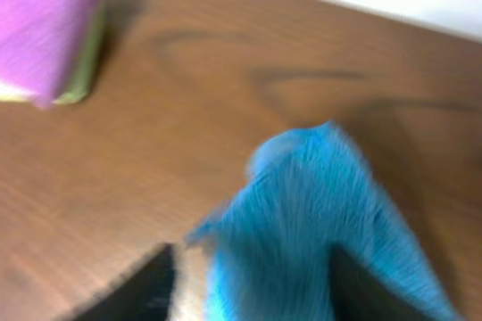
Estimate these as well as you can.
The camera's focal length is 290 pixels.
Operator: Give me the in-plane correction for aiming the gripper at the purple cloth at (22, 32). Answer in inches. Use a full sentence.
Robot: To line the gripper up with the purple cloth, it should move 7.4 inches left and 2.7 inches up.
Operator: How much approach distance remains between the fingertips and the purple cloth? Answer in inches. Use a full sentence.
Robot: The axial distance from the jaws to the purple cloth is 7.4 inches.
